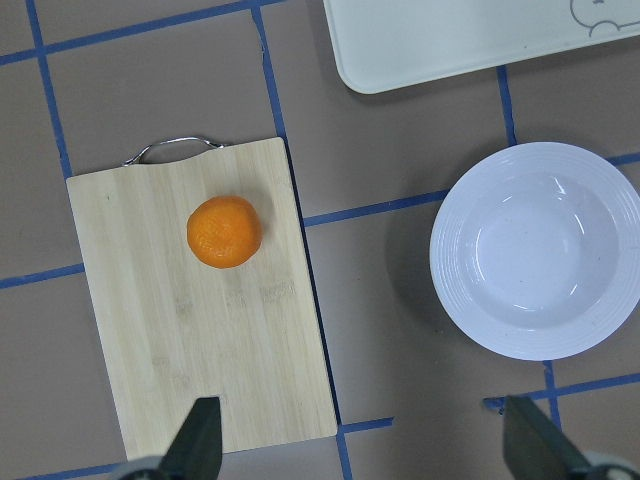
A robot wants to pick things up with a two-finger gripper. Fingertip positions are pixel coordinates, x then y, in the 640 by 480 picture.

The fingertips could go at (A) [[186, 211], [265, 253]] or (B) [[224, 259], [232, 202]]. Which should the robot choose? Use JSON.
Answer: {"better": "A", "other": "too_narrow"}

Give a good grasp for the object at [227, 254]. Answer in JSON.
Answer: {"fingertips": [[215, 187], [236, 276]]}

